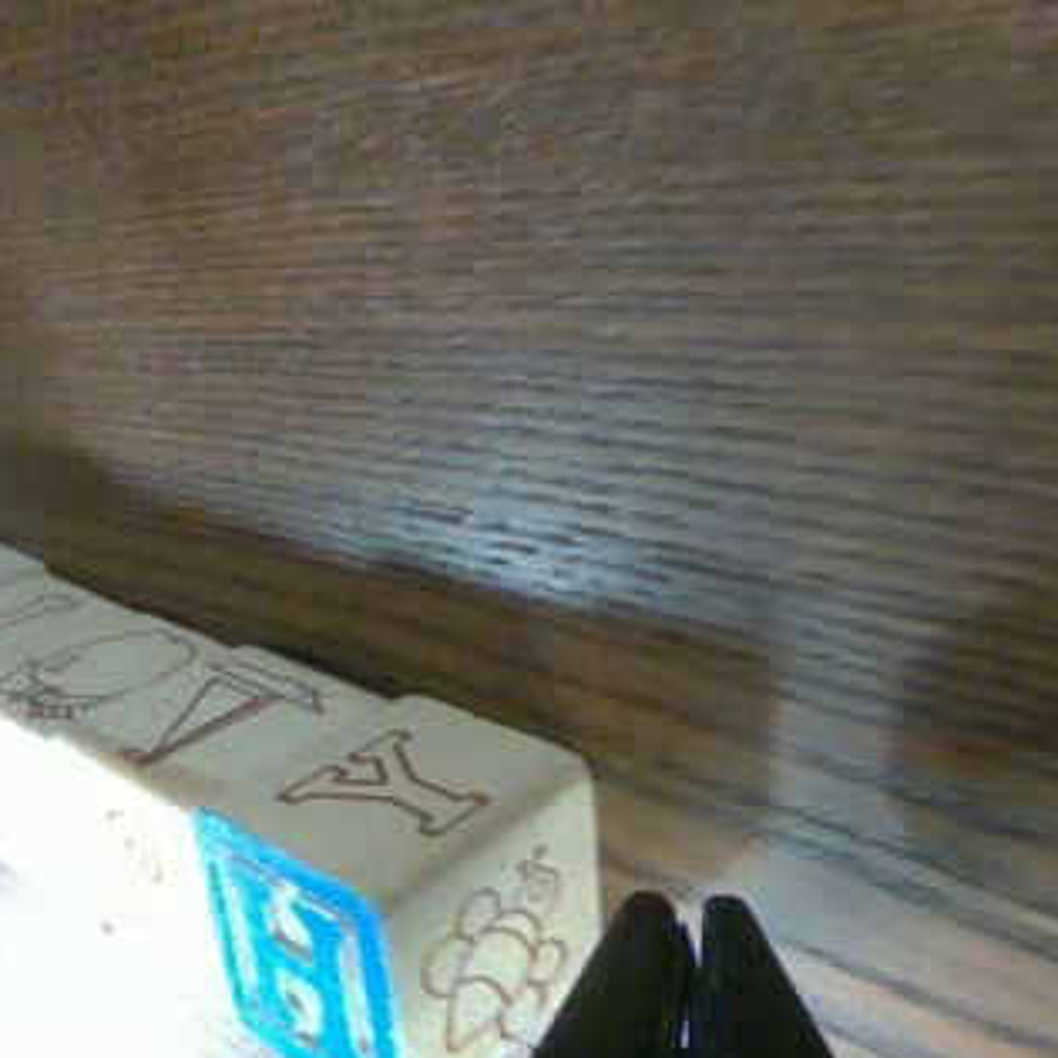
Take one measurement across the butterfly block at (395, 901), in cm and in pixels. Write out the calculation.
True size: about 4.7 cm
Edges: (245, 1021), (576, 758)
Size in pixels = sqrt((576 - 245)^2 + (1021 - 758)^2) = 423 px
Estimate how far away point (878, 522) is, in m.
0.092
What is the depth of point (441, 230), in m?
0.111
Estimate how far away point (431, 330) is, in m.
0.117
